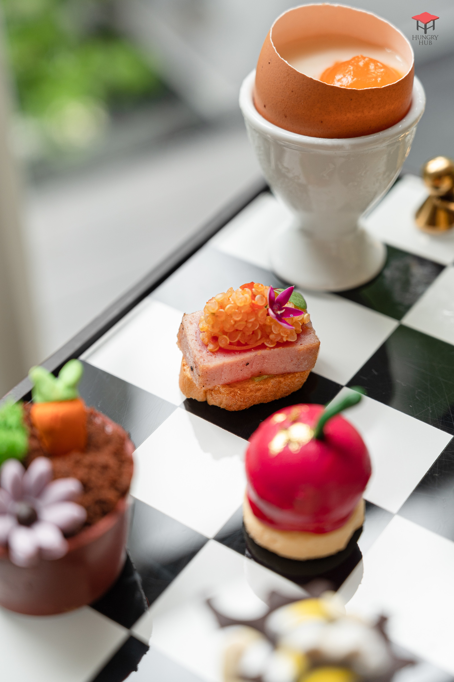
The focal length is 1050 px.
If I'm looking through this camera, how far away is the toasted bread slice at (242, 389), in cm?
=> 29.1 cm
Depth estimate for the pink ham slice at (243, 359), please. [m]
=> 0.287 m
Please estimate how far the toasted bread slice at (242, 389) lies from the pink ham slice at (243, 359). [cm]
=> 1.0 cm
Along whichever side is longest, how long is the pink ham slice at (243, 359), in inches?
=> 1.4 in
